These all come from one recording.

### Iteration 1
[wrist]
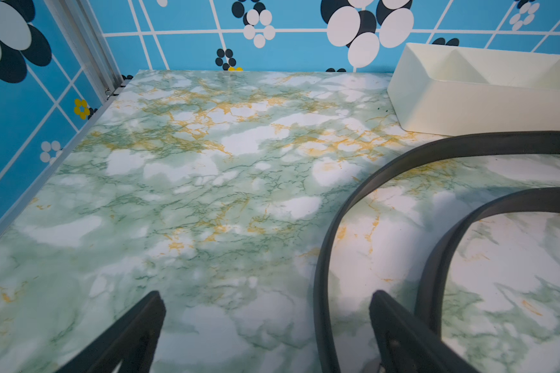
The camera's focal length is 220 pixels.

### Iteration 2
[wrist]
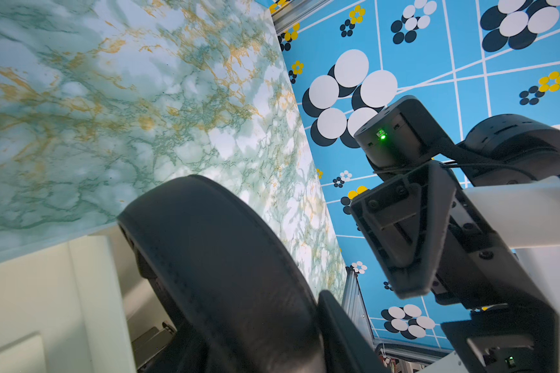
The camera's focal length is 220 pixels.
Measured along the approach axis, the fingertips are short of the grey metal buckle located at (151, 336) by 4 centimetres.
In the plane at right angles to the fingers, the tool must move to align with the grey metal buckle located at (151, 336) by 9 centimetres left and 10 centimetres down.
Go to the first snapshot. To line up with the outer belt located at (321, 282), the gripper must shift right.
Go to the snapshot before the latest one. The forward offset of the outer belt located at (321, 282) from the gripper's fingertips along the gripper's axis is 4 centimetres.
